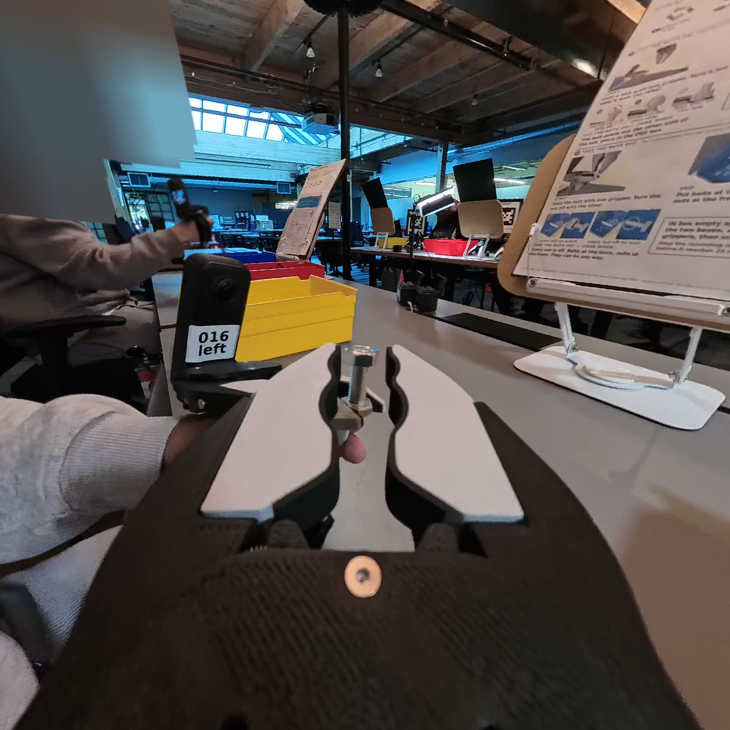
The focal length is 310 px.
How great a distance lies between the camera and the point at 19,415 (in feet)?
0.740

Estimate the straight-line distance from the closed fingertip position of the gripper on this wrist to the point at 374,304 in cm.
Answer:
78.7

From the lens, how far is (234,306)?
0.784 ft

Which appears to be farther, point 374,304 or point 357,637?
point 374,304

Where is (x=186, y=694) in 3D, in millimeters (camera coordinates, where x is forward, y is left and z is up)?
(39, 23, -42)

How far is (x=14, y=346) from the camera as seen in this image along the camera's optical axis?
89.2cm

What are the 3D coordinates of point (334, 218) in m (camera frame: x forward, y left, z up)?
(4.110, 0.411, 1.972)

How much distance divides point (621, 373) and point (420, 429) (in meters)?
0.521

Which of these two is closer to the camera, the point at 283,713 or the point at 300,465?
the point at 283,713

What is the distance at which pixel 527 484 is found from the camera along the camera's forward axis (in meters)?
0.071

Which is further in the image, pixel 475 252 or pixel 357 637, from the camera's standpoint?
pixel 475 252

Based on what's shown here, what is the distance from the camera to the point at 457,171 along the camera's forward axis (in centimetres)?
196.2

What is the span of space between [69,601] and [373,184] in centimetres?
305.1

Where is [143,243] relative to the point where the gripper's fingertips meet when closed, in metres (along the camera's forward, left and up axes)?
(0.707, 0.615, 0.330)

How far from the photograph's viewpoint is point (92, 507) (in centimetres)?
22.1

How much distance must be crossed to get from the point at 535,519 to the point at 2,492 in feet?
1.038

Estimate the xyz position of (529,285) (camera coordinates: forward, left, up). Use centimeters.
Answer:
(43.0, -23.0, 11.1)

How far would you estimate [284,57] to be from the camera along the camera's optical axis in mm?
4851

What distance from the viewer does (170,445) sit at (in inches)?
8.46

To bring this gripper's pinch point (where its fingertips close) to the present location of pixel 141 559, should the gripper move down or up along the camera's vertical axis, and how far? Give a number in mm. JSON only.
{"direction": "down", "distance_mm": 42}

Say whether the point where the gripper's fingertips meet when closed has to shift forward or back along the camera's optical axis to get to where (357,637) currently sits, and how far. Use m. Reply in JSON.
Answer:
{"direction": "back", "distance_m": 0.102}

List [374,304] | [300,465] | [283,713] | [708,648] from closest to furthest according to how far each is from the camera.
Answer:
[283,713], [300,465], [708,648], [374,304]

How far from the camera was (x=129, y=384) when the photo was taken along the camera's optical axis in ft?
3.220

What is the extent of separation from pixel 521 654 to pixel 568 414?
1.337 ft

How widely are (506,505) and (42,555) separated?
47.0 cm

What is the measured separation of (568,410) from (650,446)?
8.3 centimetres

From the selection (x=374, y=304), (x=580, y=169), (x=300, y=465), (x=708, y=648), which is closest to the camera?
(x=300, y=465)
